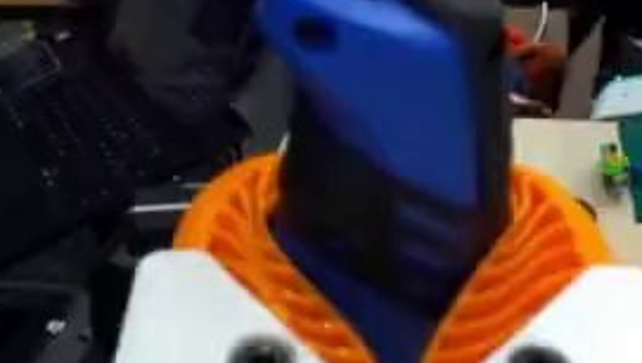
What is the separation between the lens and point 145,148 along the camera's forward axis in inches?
35.36

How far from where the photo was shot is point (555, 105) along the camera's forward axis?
3.874ft

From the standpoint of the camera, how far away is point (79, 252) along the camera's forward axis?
871 millimetres

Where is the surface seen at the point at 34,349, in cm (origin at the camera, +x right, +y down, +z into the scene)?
(-12.8, 7.5, 40.1)

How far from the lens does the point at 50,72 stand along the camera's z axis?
1036 millimetres

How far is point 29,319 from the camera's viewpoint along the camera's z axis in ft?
1.364

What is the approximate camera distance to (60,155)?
3.031 feet

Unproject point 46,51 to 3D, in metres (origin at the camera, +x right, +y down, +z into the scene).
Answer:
(-0.334, -0.160, 1.072)

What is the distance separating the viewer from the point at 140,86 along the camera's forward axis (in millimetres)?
975

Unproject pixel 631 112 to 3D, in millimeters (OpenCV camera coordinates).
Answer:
(352, -78, 963)

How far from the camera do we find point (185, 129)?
0.903 metres

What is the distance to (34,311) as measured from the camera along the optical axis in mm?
419
